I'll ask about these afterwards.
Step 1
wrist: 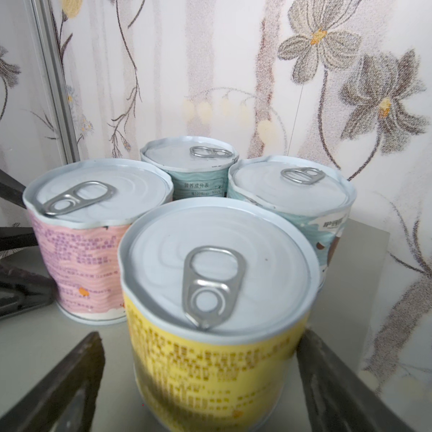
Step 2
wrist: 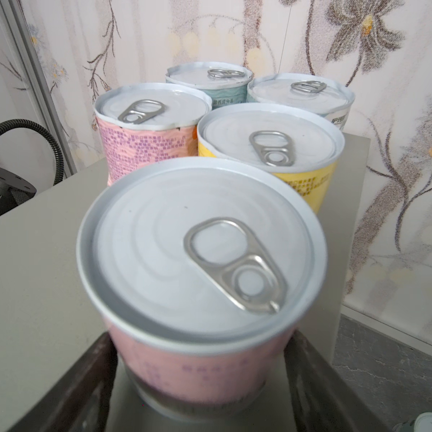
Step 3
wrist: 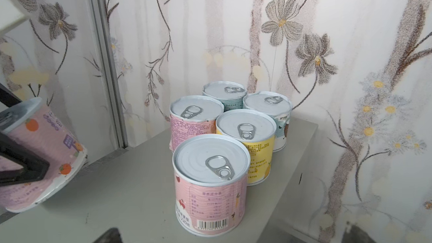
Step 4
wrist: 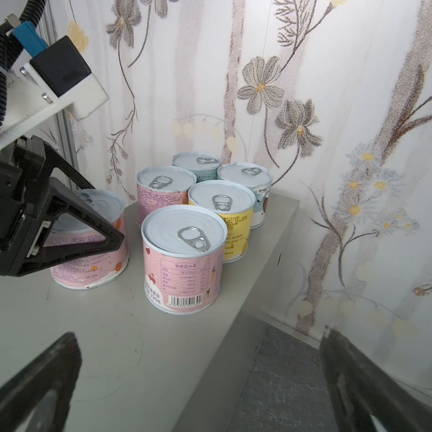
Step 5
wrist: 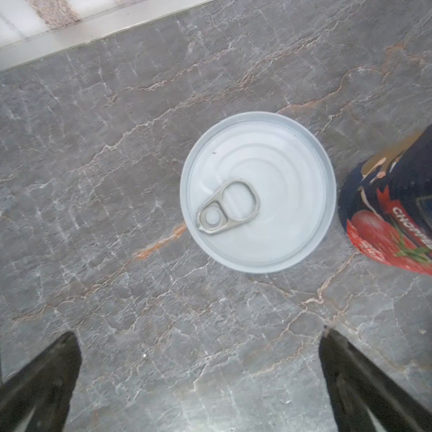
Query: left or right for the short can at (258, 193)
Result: right
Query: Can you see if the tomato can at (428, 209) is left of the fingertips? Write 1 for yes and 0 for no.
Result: 0
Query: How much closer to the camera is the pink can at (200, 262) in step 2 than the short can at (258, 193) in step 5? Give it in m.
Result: 0.06m
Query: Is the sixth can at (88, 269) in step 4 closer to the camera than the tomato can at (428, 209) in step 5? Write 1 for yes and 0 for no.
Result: 0
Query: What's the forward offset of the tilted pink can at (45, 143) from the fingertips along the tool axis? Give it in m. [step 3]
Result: 0.10m
